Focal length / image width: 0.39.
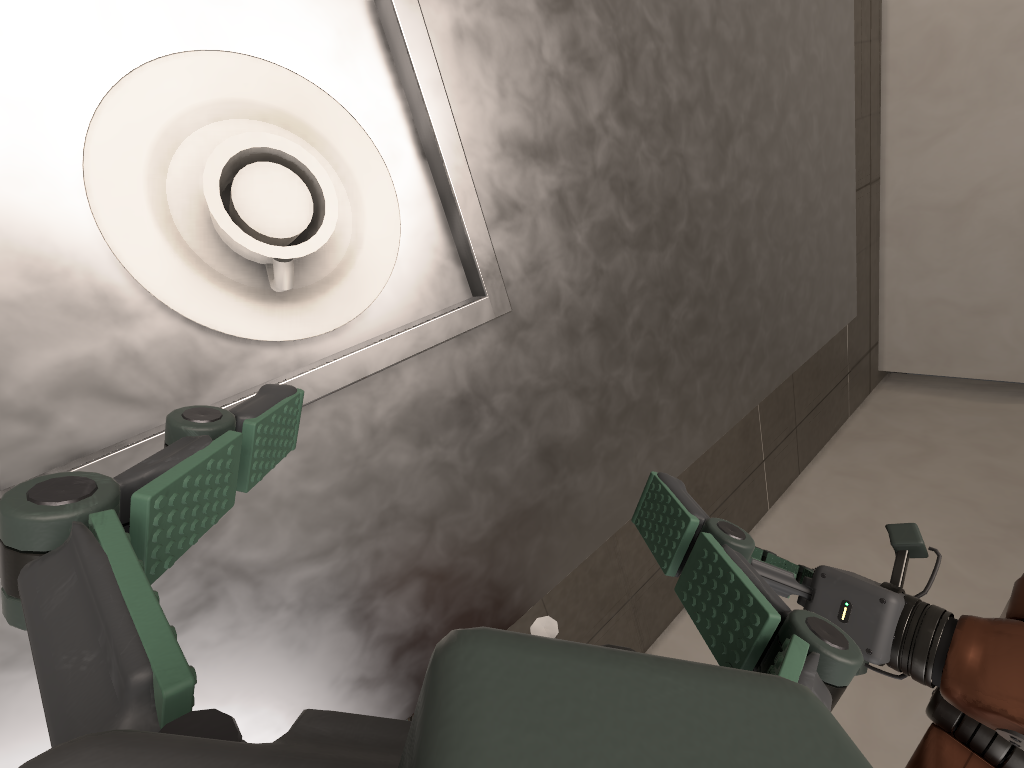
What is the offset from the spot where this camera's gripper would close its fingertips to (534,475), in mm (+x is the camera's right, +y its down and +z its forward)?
(48, 114, 498)

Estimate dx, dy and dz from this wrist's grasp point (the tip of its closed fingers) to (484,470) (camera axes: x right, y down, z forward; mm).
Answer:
(-27, 95, 443)

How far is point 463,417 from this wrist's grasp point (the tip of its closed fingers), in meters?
0.416

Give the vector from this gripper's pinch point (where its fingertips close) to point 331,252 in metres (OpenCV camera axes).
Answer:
(-0.181, -0.171, 0.287)

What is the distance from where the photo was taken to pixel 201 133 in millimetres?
383

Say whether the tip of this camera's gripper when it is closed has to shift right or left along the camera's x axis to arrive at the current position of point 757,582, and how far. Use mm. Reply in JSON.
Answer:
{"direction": "right", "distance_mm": 81}

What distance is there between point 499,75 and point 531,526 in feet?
2.094

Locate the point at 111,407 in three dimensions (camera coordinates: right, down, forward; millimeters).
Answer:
(-355, 21, 377)

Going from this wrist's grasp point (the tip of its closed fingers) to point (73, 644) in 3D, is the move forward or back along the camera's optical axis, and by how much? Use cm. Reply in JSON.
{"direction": "back", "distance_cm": 10.7}

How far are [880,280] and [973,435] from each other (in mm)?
1483

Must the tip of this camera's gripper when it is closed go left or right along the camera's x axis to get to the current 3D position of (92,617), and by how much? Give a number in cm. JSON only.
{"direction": "left", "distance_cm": 5.1}

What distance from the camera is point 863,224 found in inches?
138.59

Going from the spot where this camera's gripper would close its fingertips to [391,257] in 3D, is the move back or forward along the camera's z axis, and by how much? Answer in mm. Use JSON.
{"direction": "forward", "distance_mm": 314}

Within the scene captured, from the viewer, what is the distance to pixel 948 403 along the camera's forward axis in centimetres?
370.9

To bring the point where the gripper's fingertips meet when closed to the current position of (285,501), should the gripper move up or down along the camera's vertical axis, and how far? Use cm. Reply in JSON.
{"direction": "down", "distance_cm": 9.9}

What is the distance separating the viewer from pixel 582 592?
2140mm

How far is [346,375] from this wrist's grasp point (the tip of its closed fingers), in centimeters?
33.0

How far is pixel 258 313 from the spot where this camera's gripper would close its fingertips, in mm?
358

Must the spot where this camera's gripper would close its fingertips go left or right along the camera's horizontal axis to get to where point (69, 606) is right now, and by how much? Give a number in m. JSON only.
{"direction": "left", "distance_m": 0.057}

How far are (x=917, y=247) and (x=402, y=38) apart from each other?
480.8 cm
